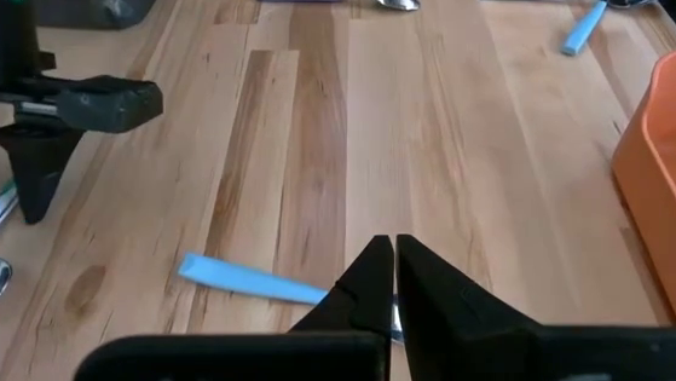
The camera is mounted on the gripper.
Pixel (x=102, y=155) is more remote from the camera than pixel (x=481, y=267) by 59 mm.
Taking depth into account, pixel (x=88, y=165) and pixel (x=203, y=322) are 155 mm apart.
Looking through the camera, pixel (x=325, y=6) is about 391 mm away.
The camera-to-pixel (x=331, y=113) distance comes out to 311 mm.
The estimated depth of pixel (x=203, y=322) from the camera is 227 mm.
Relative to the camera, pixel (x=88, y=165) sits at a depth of 291 mm.
